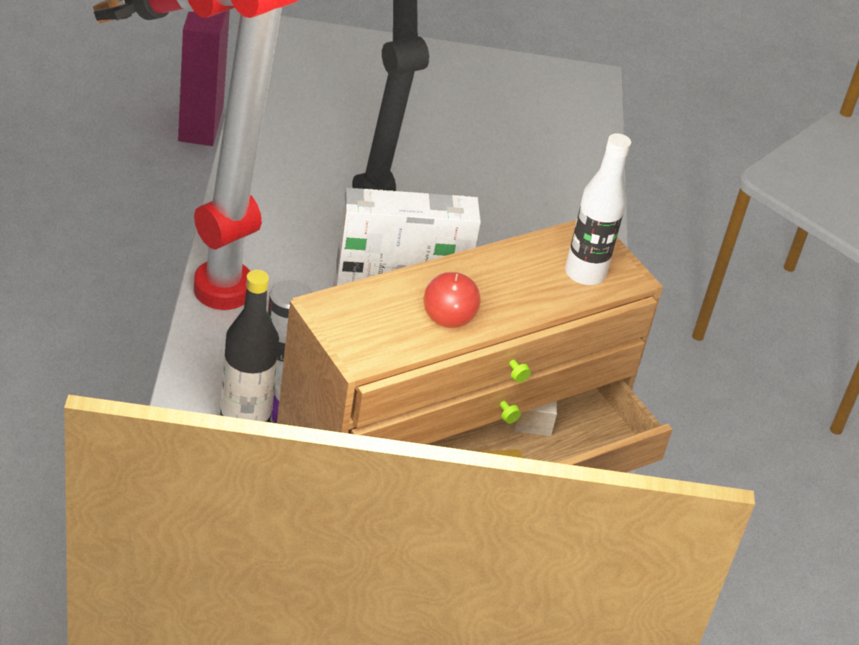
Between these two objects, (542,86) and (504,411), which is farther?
(542,86)

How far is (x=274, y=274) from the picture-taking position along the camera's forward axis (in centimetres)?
283.5

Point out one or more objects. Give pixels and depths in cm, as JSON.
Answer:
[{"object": "bottle", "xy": [250, 357], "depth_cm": 242.6}]

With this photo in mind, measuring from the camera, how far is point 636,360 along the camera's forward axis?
2495 millimetres

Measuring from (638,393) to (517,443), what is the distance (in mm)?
1290

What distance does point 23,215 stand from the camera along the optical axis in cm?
390.0

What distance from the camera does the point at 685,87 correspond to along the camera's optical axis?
4.649m

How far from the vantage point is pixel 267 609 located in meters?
2.079

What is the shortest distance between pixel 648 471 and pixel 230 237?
1.274 meters

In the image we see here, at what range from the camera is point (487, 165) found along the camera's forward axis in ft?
10.275

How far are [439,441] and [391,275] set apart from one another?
0.270 metres

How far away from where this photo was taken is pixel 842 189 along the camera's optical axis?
11.849 ft

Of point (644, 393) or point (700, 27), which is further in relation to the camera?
point (700, 27)

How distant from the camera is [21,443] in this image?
339.8 centimetres

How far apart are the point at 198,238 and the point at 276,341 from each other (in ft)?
1.621

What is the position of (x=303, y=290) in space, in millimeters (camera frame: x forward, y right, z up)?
(2634, -194, 49)

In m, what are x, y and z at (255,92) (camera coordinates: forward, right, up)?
(2.465, -0.251, 0.330)

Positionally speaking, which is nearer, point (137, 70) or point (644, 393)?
point (644, 393)
